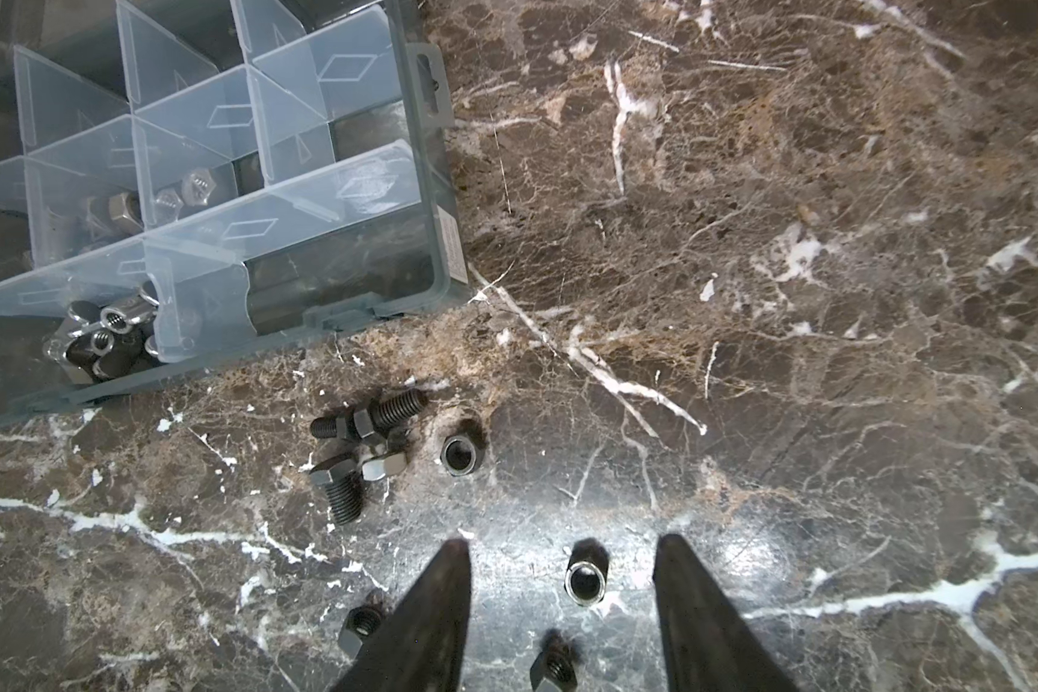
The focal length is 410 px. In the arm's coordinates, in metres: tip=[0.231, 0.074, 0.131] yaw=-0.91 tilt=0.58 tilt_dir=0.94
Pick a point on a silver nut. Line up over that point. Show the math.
Silver nut: pixel (381, 467)
Going straight down, the gripper lands at: (607, 453)
Gap right in the image ≈ -0.117 m
Gap up in the image ≈ -0.008 m
Image right, in the arm's axes = (cos(yaw), sin(yaw)) = (cos(-0.91), sin(-0.91)) = (0.614, -0.790)
Image up, in the arm's axes = (-sin(yaw), cos(yaw)) = (0.790, 0.614)
Move = gap right × image right + gap up × image up = -0.117 × (0.614, -0.790) + (-0.008) × (0.790, 0.614) = (-0.078, 0.088) m
New position = tip + move = (0.231, 0.074) + (-0.078, 0.088) = (0.153, 0.162) m
Length of the move = √((-0.078)² + 0.088²) = 0.118 m
Already lined up (within 0.02 m)? 0.118 ≥ 0.02, so no
